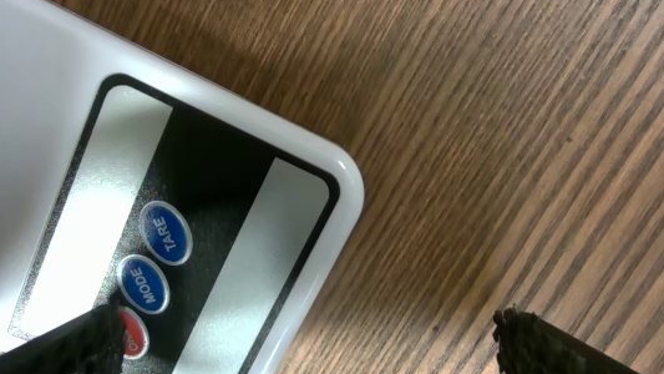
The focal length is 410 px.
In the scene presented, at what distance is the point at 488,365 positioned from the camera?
11.3 centimetres

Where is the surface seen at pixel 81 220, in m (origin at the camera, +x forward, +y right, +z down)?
(0.088, -0.056, 0.007)

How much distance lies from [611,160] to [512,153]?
0.081 feet

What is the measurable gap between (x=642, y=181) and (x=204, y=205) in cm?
10.8

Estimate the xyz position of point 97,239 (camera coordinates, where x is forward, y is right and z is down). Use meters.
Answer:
(0.089, -0.053, 0.012)

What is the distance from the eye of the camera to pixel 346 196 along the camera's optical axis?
90mm

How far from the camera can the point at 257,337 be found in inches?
3.78

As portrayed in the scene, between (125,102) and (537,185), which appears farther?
(537,185)

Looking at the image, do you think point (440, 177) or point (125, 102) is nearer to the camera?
point (125, 102)

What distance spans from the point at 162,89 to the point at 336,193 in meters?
0.04

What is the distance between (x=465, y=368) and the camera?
0.11 meters

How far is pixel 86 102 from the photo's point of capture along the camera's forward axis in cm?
8.3

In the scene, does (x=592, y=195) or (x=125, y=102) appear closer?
(x=125, y=102)

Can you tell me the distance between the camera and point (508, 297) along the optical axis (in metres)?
0.11

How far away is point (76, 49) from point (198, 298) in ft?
0.20

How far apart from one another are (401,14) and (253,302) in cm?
7.8

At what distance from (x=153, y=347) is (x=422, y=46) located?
98 millimetres

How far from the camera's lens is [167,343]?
9.5 cm

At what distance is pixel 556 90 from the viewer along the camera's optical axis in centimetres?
10.1

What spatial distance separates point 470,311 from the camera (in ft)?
0.36

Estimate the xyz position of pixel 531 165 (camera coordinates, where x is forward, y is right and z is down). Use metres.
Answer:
(0.104, 0.051, -0.006)
